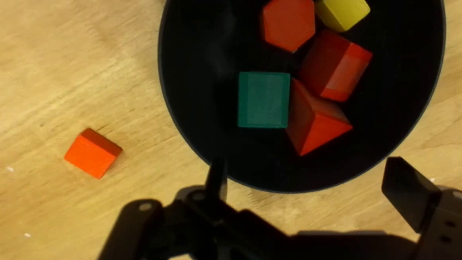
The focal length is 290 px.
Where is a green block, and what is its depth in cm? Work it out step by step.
Pixel: (263, 99)
Endpoints: (262, 128), (264, 72)
Apparent size = √((264 - 262)² + (128 - 72)²) = 56 px
Real size ≈ 4.0 cm
Depth = focal length × real size / apparent size = 290 × 4.0 / 56 = 20.7 cm
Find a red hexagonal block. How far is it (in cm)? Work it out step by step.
Pixel: (288, 23)
Endpoints: (261, 25), (315, 25)
Apparent size = 315 - 261 = 54 px
Real size ≈ 3.6 cm
Depth = focal length × real size / apparent size = 290 × 3.6 / 54 = 19.3 cm
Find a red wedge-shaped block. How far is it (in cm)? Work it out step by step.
Pixel: (318, 122)
Endpoints: (292, 80), (326, 142)
Apparent size = √((326 - 292)² + (142 - 80)²) = 71 px
Real size ≈ 5.3 cm
Depth = focal length × real size / apparent size = 290 × 5.3 / 71 = 21.6 cm
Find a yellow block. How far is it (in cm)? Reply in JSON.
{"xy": [344, 12], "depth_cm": 19.9}
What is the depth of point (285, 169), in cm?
22.6
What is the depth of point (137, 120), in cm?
24.8
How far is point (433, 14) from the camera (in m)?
0.181
